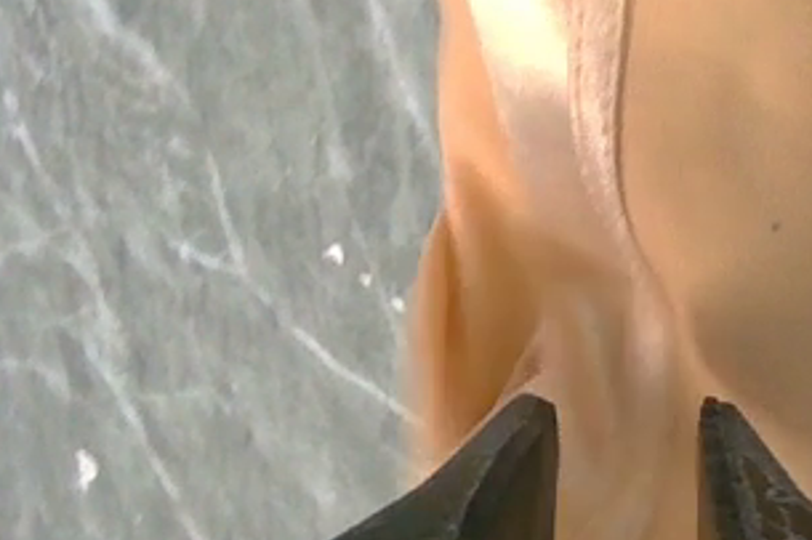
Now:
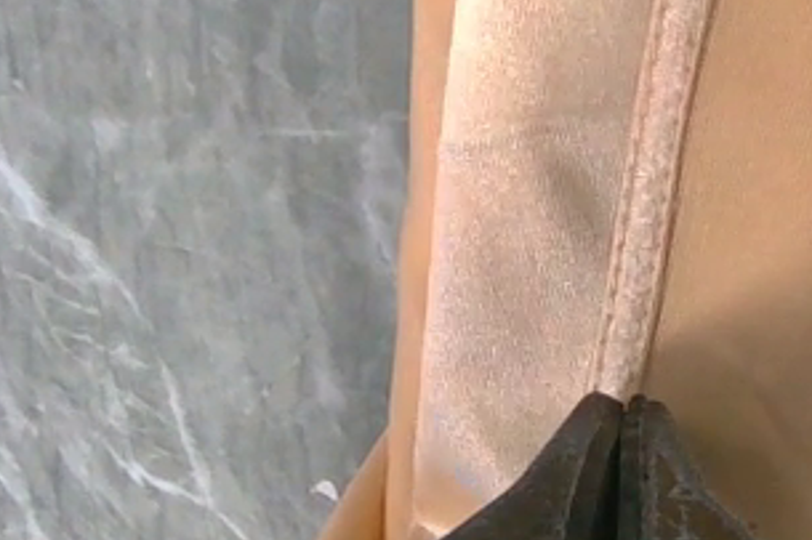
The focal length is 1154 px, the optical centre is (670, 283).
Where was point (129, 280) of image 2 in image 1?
[182, 79]
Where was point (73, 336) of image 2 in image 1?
[136, 132]
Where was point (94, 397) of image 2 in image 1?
[153, 186]
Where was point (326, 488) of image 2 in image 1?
[335, 252]
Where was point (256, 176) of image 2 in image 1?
out of view
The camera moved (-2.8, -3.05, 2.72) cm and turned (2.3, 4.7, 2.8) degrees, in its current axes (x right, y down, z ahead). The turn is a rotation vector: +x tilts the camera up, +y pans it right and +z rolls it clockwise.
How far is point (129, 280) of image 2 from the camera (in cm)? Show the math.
Match in image 1: (182, 79)
Lens distortion: small
Without the rotation = (182, 79) rotated by (-2.3, -4.7, -2.8) degrees = (61, 147)
Disparity in y = 147 - 280 = -133 px
Pixels from centre = 147 - 283 = -136 px
Depth = (focal length * move down - pixels from centre * move ahead) / disparity = (1154 * (-3.05) - (-136) * 2.72) / (-133) = (-3519.7 - (-369.92)) / (-133) = -3149.78 / (-133) = 23.7 cm
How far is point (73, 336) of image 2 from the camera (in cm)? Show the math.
Match in image 1: (136, 132)
Lens distortion: small
Without the rotation = (136, 132) rotated by (-2.3, -4.7, -2.8) degrees = (13, 203)
Disparity in y = 203 - 336 = -133 px
Pixels from centre = 203 - 283 = -80 px
Depth = (focal length * move down - pixels from centre * move ahead) / disparity = (1154 * (-3.05) - (-80) * 2.72) / (-133) = (-3519.7 - (-217.6)) / (-133) = -3302.1 / (-133) = 24.8 cm
